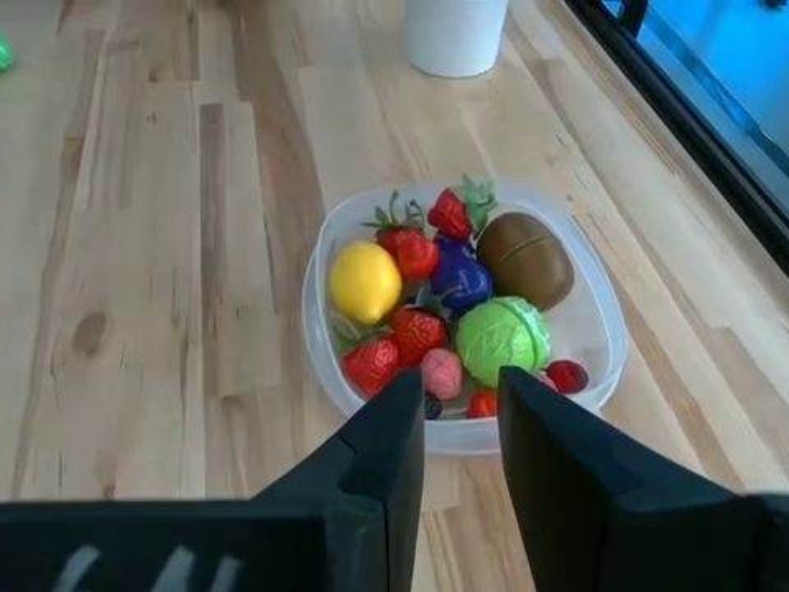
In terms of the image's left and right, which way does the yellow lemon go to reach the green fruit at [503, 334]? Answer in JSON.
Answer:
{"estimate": "right"}
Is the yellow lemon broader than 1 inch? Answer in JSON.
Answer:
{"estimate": true}
